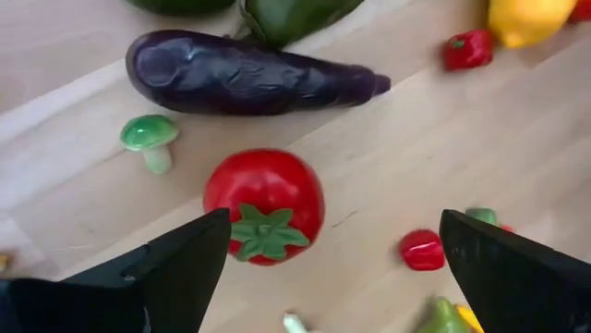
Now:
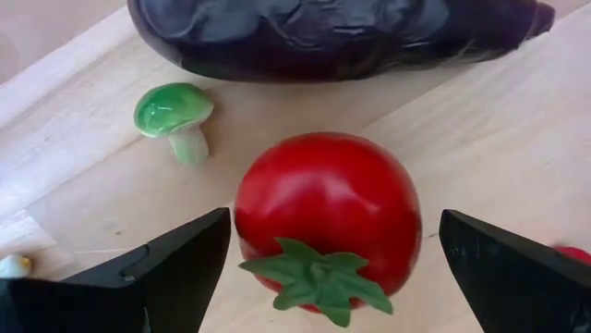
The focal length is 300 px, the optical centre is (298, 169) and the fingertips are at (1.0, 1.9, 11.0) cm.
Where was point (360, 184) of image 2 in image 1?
[288, 177]
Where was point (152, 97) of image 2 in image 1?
[135, 123]
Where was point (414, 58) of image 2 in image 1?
[308, 103]
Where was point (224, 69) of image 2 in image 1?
[189, 107]
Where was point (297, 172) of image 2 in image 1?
[246, 171]
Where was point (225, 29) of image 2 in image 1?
[193, 83]
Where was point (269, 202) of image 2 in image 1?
[228, 190]
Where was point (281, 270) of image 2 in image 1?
[240, 232]
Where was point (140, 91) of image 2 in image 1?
[123, 119]
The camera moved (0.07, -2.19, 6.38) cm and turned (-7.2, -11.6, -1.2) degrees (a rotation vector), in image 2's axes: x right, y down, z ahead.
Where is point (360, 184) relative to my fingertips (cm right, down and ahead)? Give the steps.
Match in image 1: (288, 177)
Lens distortion: small
Without the rotation = (288, 177) rotated by (7.2, 11.6, 1.2) degrees = (350, 139)
Parallax in y = 139 - 184 = -45 px
Pixels from centre = 139 - 169 = -30 px
Depth = (focal length * move down - pixels from centre * move ahead) / parallax = (300 * (-2.19) - (-30) * 6.38) / (-45) = (-657 - (-191.4)) / (-45) = -465.6 / (-45) = 10.3 cm
Right of the camera = (x - centre x) * depth / focal length = (360 - 298) * 10.3 / 300 = 2.1 cm
Down from the camera = (y - centre y) * depth / focal length = (184 - 169) * 10.3 / 300 = 0.5 cm
Offset = (right, down, depth) - fingertips = (2.1, 0.5, 10.3) - (1.0, 1.9, 11.0) = (1.1, -1.4, -0.7) cm
If I closed now, would that point be between the fingertips? maybe
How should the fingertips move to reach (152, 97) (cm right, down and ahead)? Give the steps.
Match in image 1: (135, 123)
Lens distortion: small
Without the rotation = (135, 123) rotated by (7.2, 11.6, 1.2) degrees = (205, 86)
Parallax in x = 205 - 152 = 53 px
Pixels from centre = 205 - 298 = -93 px
Depth = (focal length * move right - pixels from centre * move ahead) / parallax = (300 * 0.07 - (-93) * 6.38) / 53 = (21 - (-593.34)) / 53 = 614.34 / 53 = 11.6 cm
Right of the camera = (x - centre x) * depth / focal length = (152 - 298) * 11.6 / 300 = -5.6 cm
Down from the camera = (y - centre y) * depth / focal length = (97 - 169) * 11.6 / 300 = -2.8 cm
Offset = (right, down, depth) - fingertips = (-5.6, -2.8, 11.6) - (1.0, 1.9, 11.0) = (-6.6, -4.7, 0.6) cm
If I closed now, would that point be between the fingertips? no
